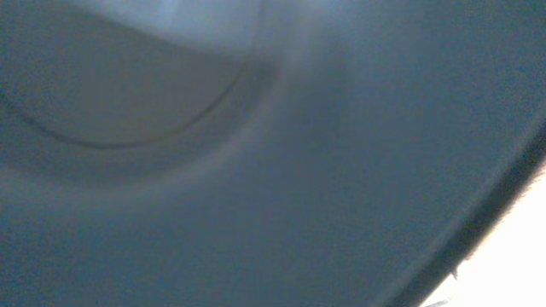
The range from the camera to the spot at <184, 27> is 89 mm.
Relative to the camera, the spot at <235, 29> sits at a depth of 89 mm.
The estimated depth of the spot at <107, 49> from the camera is 88 mm.
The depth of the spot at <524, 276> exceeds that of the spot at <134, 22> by 25 mm.
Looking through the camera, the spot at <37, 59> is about 88 mm away.
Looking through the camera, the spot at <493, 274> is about 114 mm away.
